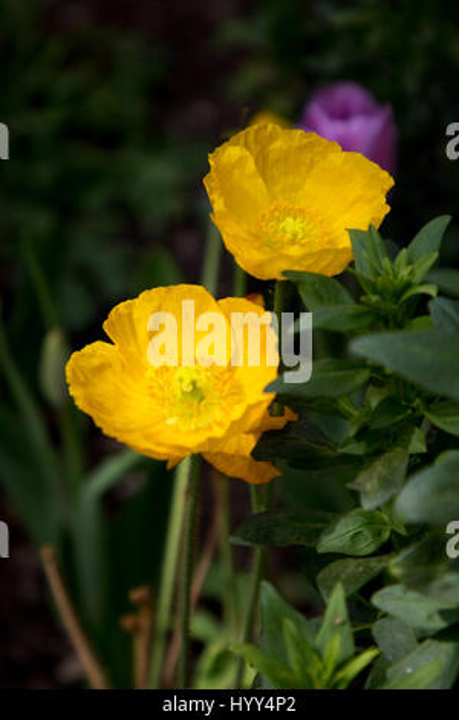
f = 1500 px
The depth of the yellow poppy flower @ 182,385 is 51.6 centimetres.
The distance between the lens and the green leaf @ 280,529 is 51.7 centimetres.
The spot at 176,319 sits 51.6 centimetres from the camera.
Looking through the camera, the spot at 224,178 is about 51.8 centimetres away.
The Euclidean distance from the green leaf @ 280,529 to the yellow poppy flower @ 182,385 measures 6.0 centimetres.
